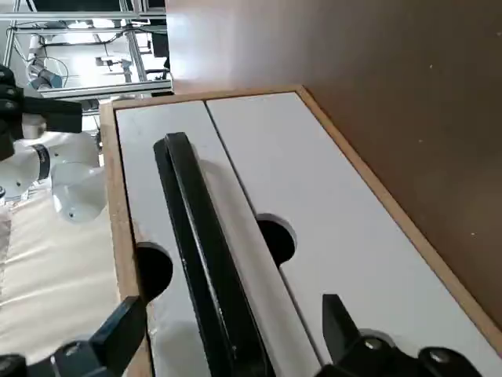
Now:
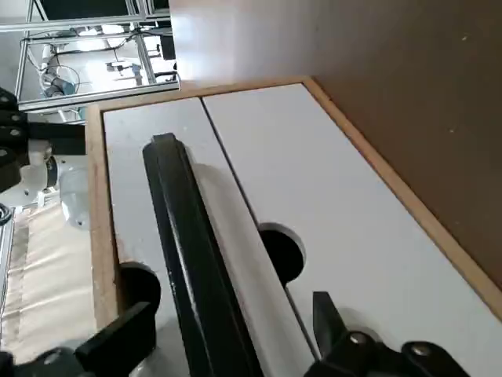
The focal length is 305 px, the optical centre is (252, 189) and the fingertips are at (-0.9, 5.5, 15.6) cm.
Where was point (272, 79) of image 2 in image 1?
[267, 86]
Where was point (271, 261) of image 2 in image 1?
[267, 247]
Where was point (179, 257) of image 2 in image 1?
[194, 238]
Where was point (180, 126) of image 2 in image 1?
[185, 125]
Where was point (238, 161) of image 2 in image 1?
[238, 159]
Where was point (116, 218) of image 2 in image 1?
[131, 204]
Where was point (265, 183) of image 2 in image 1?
[262, 179]
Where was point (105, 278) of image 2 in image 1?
[124, 255]
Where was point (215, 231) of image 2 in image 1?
[219, 218]
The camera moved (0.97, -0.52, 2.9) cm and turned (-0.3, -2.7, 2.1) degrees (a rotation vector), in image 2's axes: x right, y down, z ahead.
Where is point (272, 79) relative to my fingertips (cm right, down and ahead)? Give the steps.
In image 1: (267, 86)
Lens distortion: small
With the camera's turn undone = (267, 86) rotated by (0.3, 2.7, -2.1) degrees = (278, 83)
Disparity in x = 278 - 272 = 6 px, too small to triangulate
Depth by eye ~ 29.2 cm
Right of the camera = (x - centre x) * depth / focal length = (272 - 252) * 29.2 / 305 = 1.9 cm
Down from the camera = (y - centre y) * depth / focal length = (79 - 189) * 29.2 / 305 = -10.5 cm
From the fingertips = (right, down, depth) - fingertips = (1.9, -10.5, 29.2) - (-0.9, 5.5, 15.6) = (2.8, -16.0, 13.6) cm
Would the fingertips close on that exact spot? no
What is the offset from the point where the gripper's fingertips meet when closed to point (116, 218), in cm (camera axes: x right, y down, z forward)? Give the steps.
In image 1: (131, 204)
Lens distortion: small
With the camera's turn undone = (131, 204) rotated by (0.3, 2.7, -2.1) degrees = (148, 206)
Disparity in x = 148 - 116 = 32 px
Pixels from centre = 148 - 252 = -104 px
Depth = (focal length * move right - pixels from centre * move ahead) / disparity = (305 * 0.97 - (-104) * 2.9) / 32 = (295.85 - (-301.6)) / 32 = 597.45 / 32 = 18.7 cm
Right of the camera = (x - centre x) * depth / focal length = (116 - 252) * 18.7 / 305 = -8.3 cm
Down from the camera = (y - centre y) * depth / focal length = (218 - 189) * 18.7 / 305 = 1.8 cm
From the fingertips = (right, down, depth) - fingertips = (-8.3, 1.8, 18.7) - (-0.9, 5.5, 15.6) = (-7.4, -3.7, 3.1) cm
Would the fingertips close on that exact spot? no
